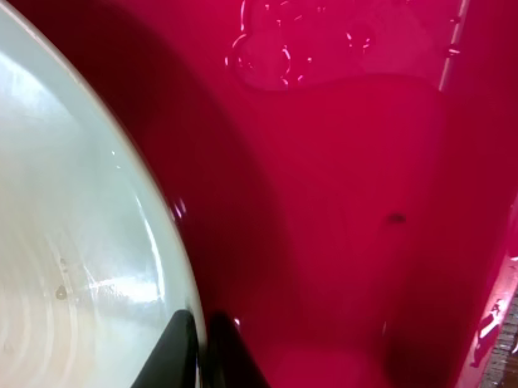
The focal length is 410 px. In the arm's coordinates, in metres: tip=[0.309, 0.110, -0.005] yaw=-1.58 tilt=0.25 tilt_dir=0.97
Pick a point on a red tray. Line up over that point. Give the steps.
Red tray: at (346, 92)
Where the gripper would land: (205, 315)
Gap right in the image: about 0.029 m
Gap up in the image: about 0.054 m
Image right, in the arm's axes = (cos(yaw), sin(yaw)) = (cos(-1.58), sin(-1.58)) = (-0.009, -1.000)
Image up, in the arm's axes = (-sin(yaw), cos(yaw)) = (1.000, -0.009)
Move = gap right * image right + gap up * image up = 0.029 * (-0.009, -1.000) + 0.054 * (1.000, -0.009) = (0.054, -0.029) m
Target = tip + move = (0.309, 0.110) + (0.054, -0.029) = (0.363, 0.081) m
Distance to move = sqrt(0.054^2 + (-0.029)^2) = 0.061 m
Lined up to begin with (within 0.02 m)? 0.061 >= 0.02, so no
